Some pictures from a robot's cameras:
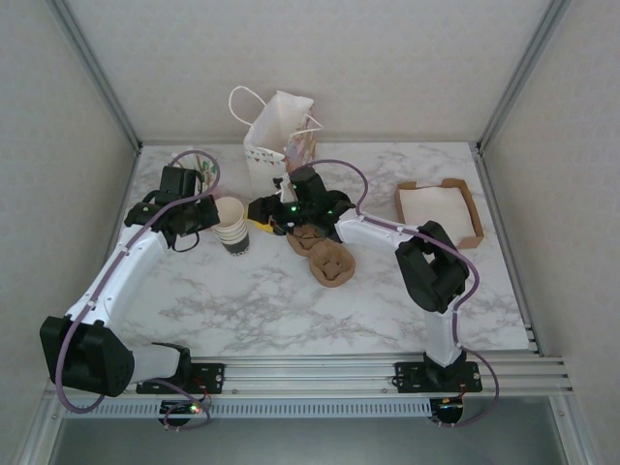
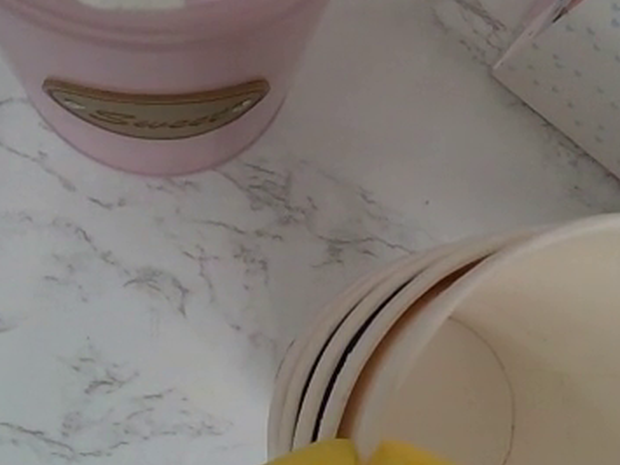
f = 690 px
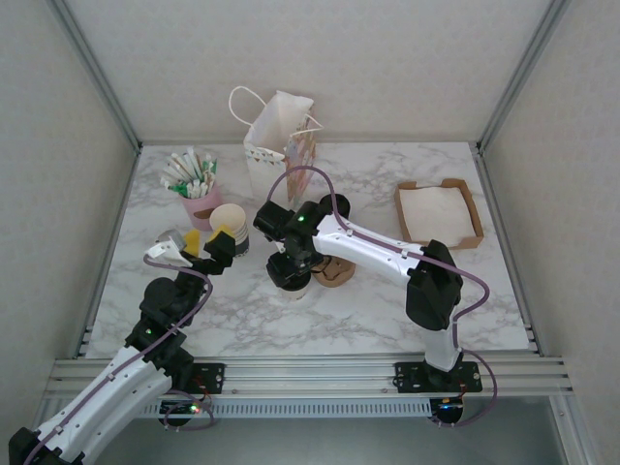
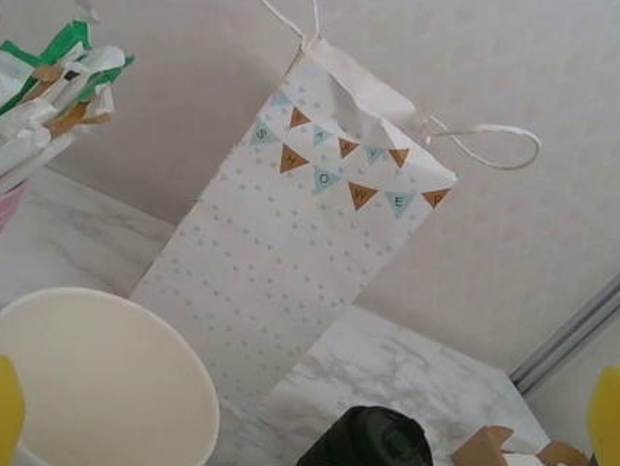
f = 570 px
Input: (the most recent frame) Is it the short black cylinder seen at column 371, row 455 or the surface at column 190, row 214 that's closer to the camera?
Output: The surface at column 190, row 214, I think.
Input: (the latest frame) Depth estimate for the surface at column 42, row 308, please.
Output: It's 8.3 inches away.
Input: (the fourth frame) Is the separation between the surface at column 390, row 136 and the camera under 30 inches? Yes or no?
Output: yes
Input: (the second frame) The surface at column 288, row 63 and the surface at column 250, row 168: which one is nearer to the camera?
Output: That would be the surface at column 288, row 63.
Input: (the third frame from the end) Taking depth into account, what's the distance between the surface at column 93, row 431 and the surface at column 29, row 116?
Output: Looks like 4.7 inches.
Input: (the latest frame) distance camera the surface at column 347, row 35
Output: Estimated at 23.0 inches.
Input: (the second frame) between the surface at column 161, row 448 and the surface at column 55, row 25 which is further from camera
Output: My answer is the surface at column 161, row 448.
